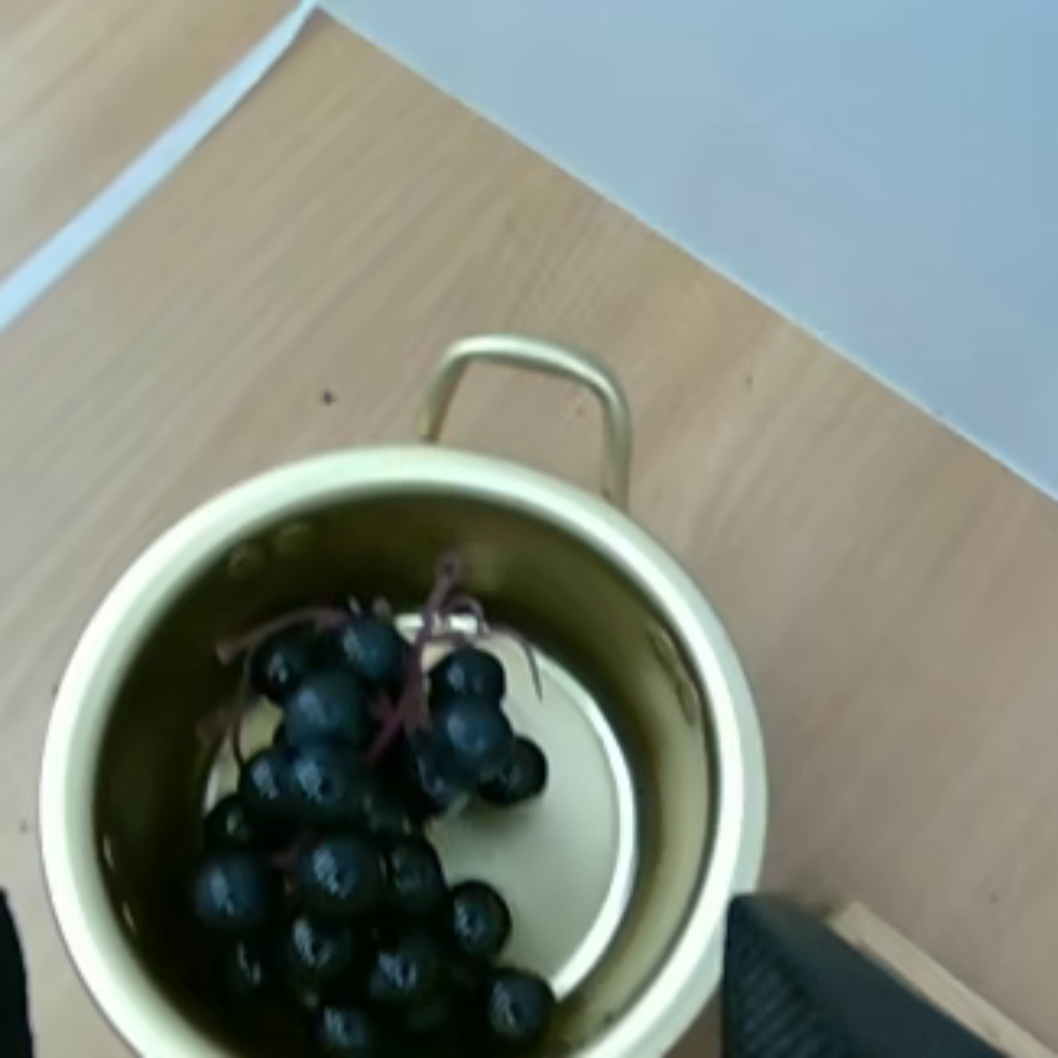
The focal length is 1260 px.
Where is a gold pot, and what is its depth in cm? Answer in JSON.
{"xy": [631, 858], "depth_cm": 34.0}
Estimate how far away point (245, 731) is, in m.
0.349
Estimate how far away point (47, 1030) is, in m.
0.339
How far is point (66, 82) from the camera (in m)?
0.448
